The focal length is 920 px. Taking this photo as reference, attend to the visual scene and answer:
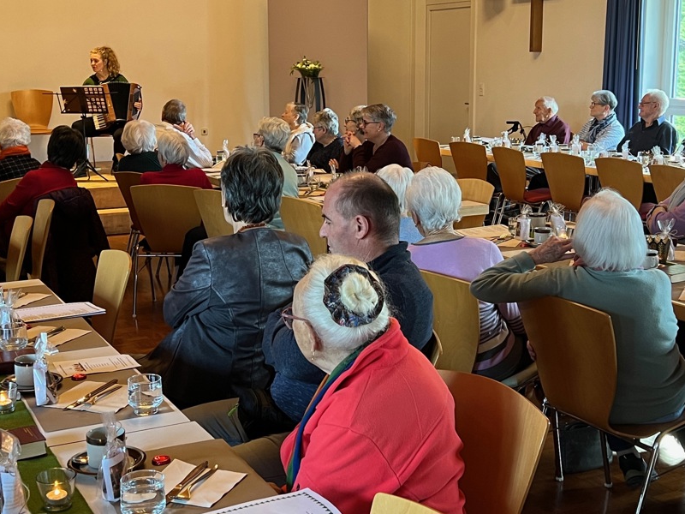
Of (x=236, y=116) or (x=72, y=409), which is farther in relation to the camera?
(x=236, y=116)

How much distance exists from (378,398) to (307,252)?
151 centimetres

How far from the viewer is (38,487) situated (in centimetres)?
182

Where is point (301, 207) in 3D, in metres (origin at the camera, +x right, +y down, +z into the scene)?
(-0.25, -0.30, 5.60)

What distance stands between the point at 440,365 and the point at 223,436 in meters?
0.98

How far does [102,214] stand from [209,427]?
6.62 metres

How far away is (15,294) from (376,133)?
3.76 m

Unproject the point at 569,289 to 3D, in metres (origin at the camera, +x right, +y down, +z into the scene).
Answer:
(0.75, 0.11, 3.07)

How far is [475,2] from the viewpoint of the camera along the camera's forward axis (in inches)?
474

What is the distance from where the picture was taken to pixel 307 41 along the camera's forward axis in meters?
13.6

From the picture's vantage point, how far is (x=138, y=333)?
580 cm

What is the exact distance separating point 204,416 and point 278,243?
0.65 metres

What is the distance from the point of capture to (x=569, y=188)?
7.72 metres

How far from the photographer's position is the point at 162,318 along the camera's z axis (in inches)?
244

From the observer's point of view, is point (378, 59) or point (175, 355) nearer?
point (175, 355)

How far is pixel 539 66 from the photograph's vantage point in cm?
1123

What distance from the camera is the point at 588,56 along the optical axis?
34.9 ft

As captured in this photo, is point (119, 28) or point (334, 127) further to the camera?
point (119, 28)

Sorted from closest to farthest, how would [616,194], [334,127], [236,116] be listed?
[616,194]
[334,127]
[236,116]

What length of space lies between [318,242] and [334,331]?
11.9ft

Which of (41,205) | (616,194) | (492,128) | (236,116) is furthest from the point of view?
(236,116)

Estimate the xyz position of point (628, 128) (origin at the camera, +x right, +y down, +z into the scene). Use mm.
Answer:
(3128, -1403, 10228)

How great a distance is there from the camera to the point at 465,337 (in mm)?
3349
